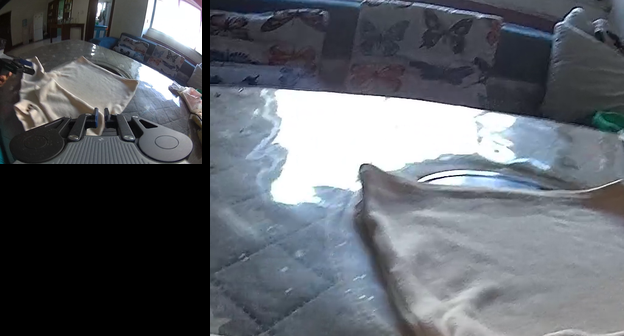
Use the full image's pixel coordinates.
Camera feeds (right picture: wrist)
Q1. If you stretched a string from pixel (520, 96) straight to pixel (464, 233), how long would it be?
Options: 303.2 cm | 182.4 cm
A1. 182.4 cm

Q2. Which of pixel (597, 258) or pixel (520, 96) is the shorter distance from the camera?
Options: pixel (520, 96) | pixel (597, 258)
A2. pixel (597, 258)

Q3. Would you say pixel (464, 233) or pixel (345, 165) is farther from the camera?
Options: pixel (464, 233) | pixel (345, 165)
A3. pixel (345, 165)

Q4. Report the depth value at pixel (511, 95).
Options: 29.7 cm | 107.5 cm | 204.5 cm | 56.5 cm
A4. 204.5 cm

